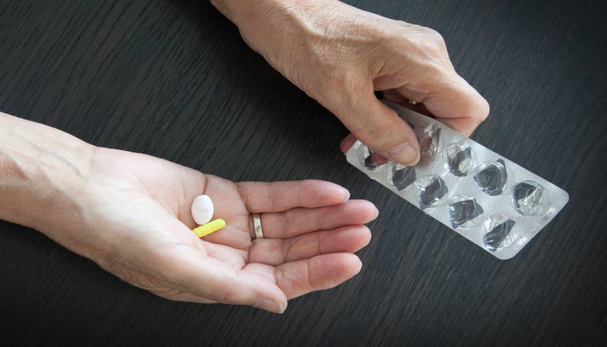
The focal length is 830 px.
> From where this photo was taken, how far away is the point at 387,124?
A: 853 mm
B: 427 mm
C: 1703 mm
B
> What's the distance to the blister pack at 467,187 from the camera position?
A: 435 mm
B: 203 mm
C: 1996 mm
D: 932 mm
A
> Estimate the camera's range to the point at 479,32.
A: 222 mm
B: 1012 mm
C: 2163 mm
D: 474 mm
D
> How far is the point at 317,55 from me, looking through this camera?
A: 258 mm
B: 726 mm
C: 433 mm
C
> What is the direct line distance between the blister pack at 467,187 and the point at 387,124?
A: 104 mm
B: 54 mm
B
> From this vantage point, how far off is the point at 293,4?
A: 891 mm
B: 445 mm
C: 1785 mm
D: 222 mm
B
